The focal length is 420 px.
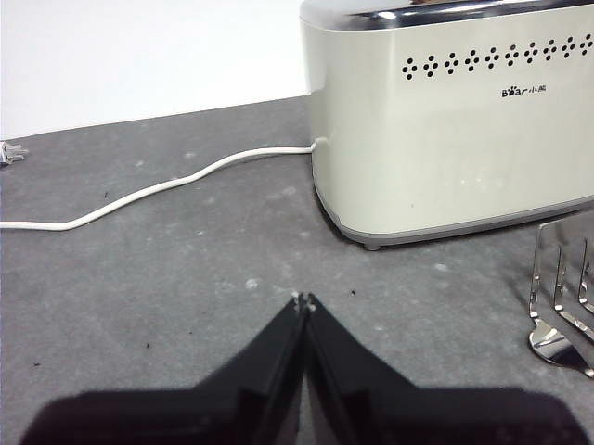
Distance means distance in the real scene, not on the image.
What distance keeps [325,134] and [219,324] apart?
162 millimetres

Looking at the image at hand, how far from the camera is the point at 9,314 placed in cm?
32.2

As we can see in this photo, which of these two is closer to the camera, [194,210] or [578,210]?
[578,210]

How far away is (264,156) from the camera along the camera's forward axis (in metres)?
0.530

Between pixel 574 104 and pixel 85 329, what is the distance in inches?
14.70

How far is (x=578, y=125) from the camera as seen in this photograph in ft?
0.977

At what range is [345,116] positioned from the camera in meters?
0.288

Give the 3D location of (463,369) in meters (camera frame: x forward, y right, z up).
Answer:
(0.246, 0.092, -0.085)

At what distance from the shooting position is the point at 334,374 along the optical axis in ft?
0.276

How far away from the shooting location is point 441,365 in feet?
0.818

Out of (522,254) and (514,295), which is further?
(522,254)

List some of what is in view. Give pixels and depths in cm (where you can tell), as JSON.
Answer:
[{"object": "toaster", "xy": [455, 110], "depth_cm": 27.4}, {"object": "white cord", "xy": [149, 190]}]

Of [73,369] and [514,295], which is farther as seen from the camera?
[514,295]

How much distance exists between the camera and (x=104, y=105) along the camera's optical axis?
2.265 feet

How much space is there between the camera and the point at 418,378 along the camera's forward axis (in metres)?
0.243

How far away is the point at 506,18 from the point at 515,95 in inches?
1.95

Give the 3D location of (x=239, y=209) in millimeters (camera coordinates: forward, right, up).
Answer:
(424, -65, 13)

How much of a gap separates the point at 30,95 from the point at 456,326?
2.306 feet
